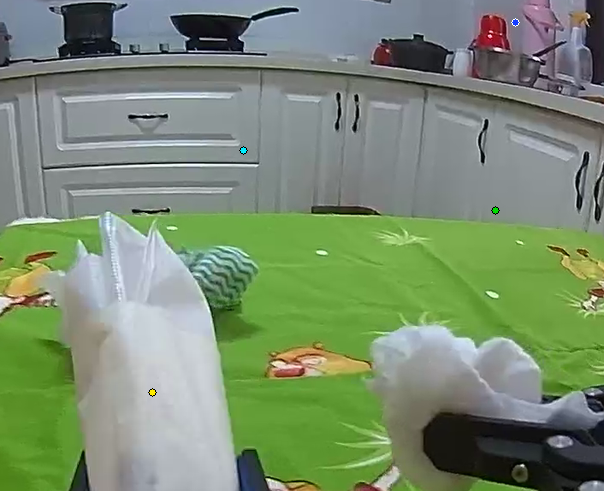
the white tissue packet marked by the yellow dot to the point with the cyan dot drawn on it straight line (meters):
1.70
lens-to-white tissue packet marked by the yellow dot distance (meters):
0.10
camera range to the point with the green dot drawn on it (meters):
1.44
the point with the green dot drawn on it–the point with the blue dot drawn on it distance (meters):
0.87
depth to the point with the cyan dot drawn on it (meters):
1.76
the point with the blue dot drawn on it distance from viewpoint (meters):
1.78
